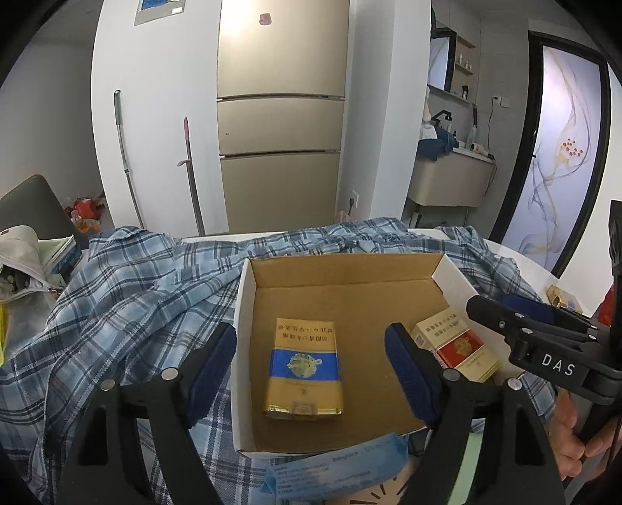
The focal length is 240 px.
Of the spot at pixel (472, 96) and the crumpled blue plaid shirt located at (128, 295), the one nearer the lens is the crumpled blue plaid shirt located at (128, 295).
When the spot at pixel (325, 203) and the spot at pixel (446, 281) are compared by distance to the camera, the closer is the spot at pixel (446, 281).
The scene depth at the cardboard box located at (342, 267) is 26.0cm.
The spot at pixel (286, 288) lies at roughly 26.1cm from the camera.
From the camera's viewpoint, the closer of the spot at pixel (465, 219) and the spot at pixel (510, 193) is the spot at pixel (510, 193).
From the look of it, the spot at pixel (306, 208) is 110.6cm from the camera.
